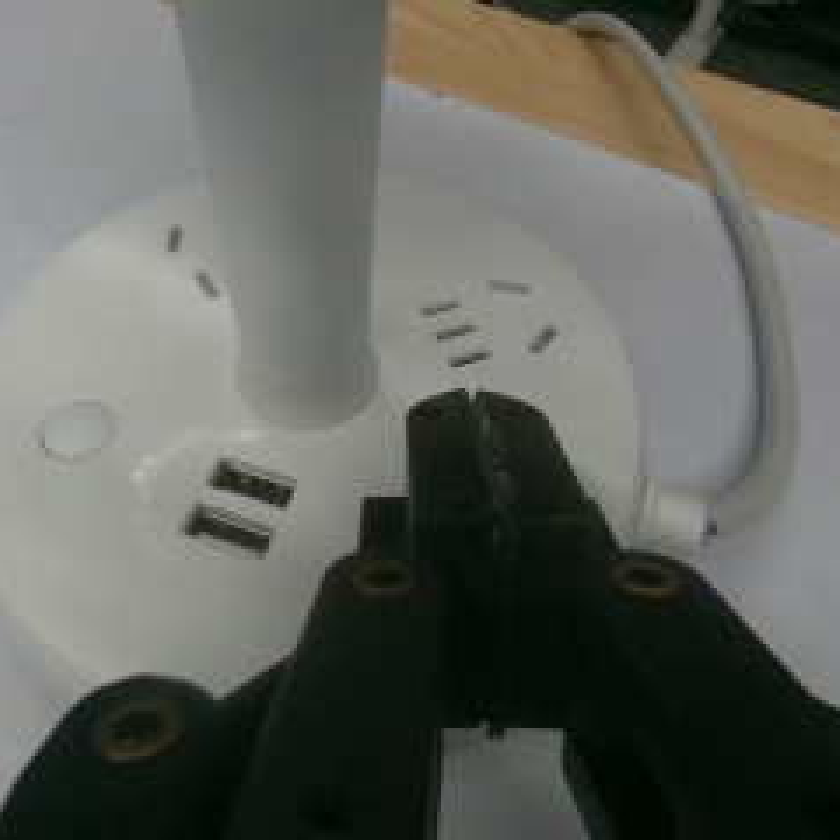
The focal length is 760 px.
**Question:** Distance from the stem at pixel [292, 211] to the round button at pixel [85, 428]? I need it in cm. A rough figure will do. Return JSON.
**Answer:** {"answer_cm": 6}

